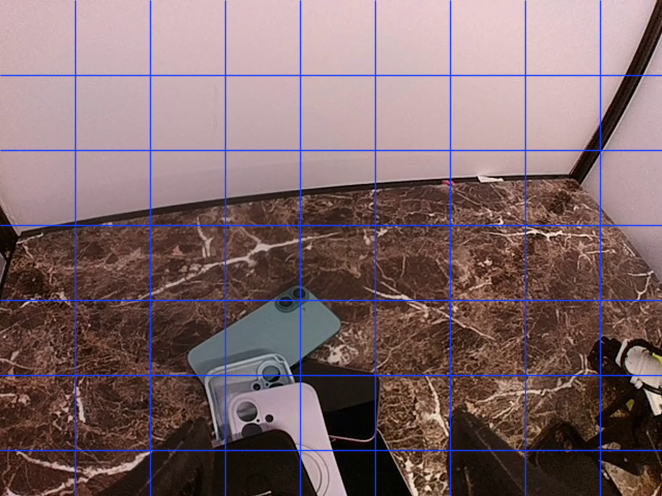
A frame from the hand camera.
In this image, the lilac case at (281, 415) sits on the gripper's left.
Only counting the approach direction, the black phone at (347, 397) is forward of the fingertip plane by 159 mm.
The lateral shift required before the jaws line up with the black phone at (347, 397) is 18 mm right.
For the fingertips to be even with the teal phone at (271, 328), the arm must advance 214 mm.
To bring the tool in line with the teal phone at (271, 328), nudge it left.
